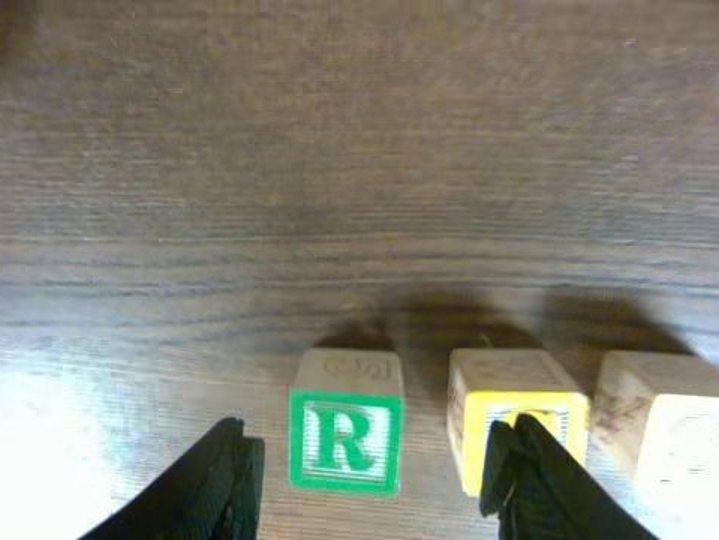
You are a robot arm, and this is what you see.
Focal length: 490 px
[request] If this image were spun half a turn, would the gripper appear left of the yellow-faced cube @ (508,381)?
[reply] No.
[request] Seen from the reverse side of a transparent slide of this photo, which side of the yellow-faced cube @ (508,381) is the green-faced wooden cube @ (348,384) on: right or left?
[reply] Right.
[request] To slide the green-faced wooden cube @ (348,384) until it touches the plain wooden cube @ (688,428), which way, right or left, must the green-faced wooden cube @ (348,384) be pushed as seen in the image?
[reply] Right.
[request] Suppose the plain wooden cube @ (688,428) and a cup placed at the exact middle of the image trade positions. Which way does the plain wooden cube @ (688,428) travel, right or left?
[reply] Left.
